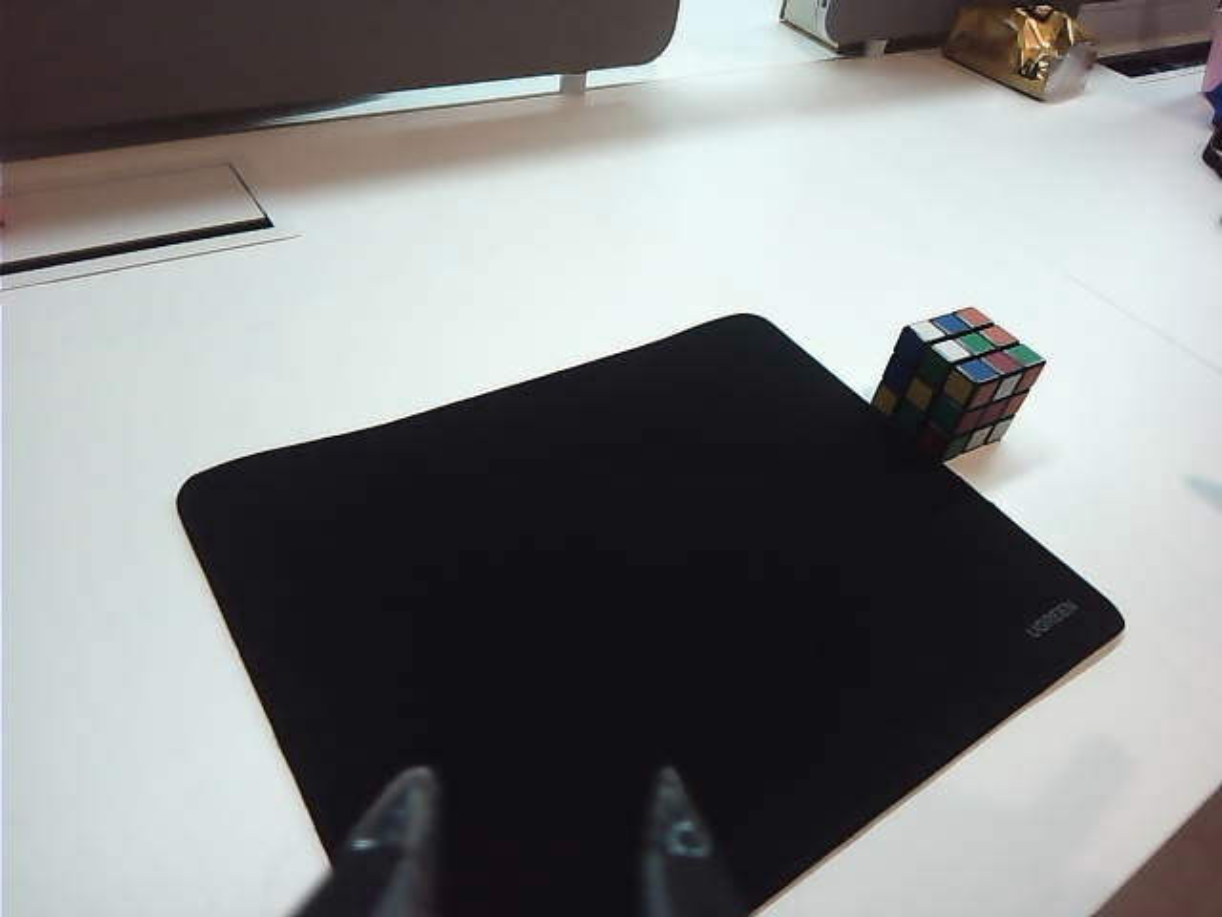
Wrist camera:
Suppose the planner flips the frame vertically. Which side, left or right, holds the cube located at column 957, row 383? Right
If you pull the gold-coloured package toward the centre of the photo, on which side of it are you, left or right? Left
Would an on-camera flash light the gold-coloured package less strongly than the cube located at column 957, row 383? Yes
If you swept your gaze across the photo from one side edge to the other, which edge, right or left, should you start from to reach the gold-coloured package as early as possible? Right
